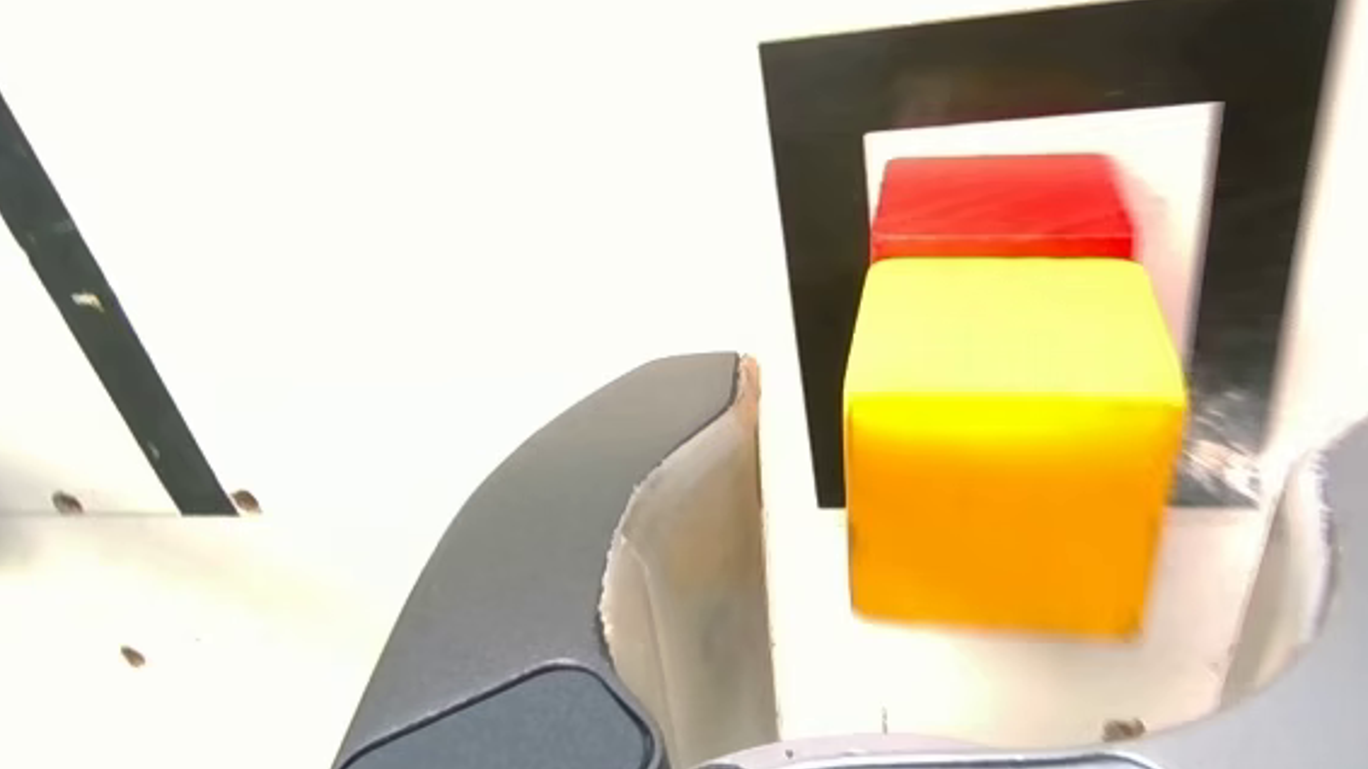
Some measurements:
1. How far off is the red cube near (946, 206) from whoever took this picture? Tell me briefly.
Around 15.5 cm.
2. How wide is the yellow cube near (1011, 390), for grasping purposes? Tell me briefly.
Somewhere near 4.0 cm.
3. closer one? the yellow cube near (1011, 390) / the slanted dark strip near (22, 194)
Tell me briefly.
It looks like the yellow cube is nearer.
